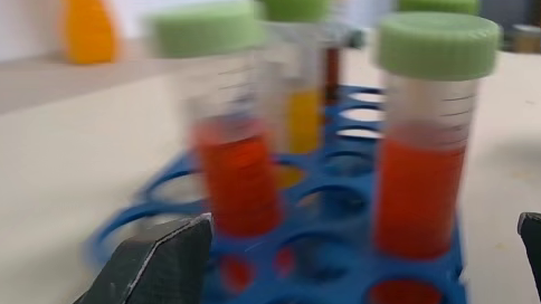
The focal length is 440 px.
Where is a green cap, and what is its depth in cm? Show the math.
Position in the image: (430, 46)
Opposite edges: (379, 42), (497, 51)
Span in the image = √((497 − 379)² + (51 − 42)²) = 118 px
Actual span ≈ 3.2 cm
Distance = focal length × actual span ÷ span in the image = 440 × 3.2 ÷ 118 = 11.9 cm
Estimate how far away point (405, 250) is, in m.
0.149
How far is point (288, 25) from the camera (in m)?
0.187
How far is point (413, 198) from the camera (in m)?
0.140
